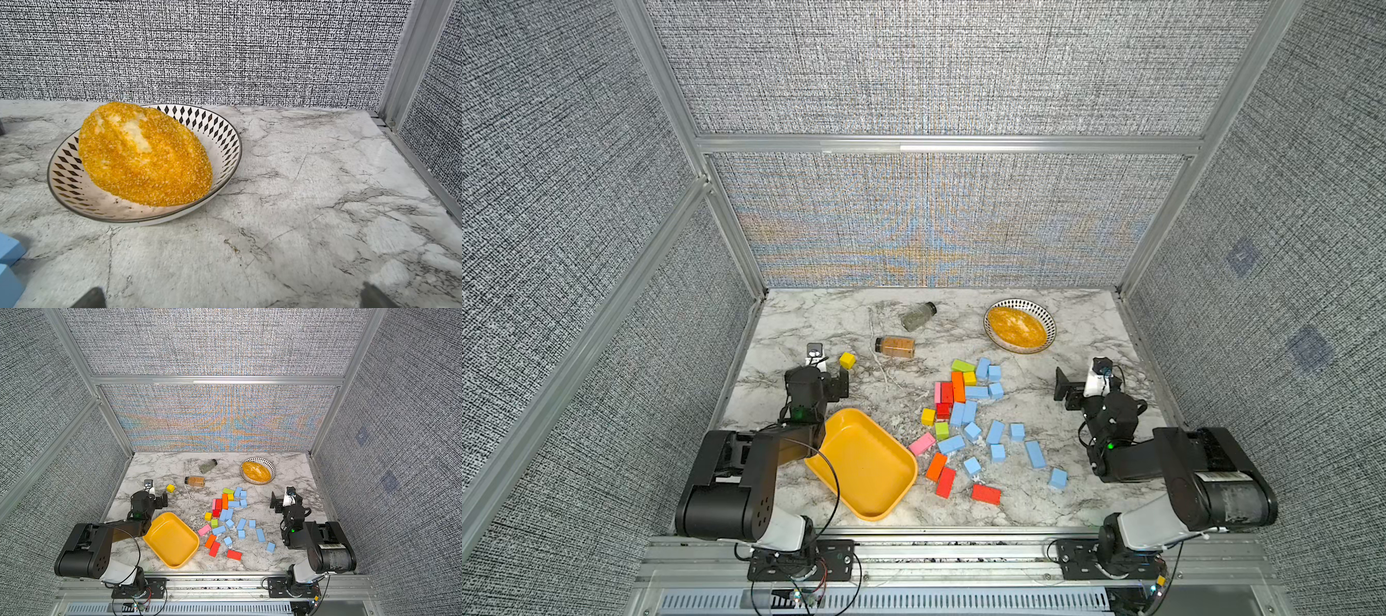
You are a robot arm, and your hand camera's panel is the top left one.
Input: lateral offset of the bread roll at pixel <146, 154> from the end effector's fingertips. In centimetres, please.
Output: I need to move sideways to line up with the bread roll at pixel <146, 154>, and the move is 8.4 centimetres left.
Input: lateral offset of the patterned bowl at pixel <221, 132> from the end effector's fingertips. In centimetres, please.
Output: I need to move sideways to line up with the patterned bowl at pixel <221, 132>, and the move is 1.9 centimetres left.
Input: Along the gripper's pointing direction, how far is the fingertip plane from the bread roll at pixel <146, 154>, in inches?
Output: Along the tool axis, the bread roll at pixel <146, 154> sits beyond the tool tip by 6.0 inches.
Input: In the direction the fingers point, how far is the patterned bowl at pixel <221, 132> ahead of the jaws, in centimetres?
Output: In the pointing direction, the distance still to close between the jaws and the patterned bowl at pixel <221, 132> is 25.0 centimetres.
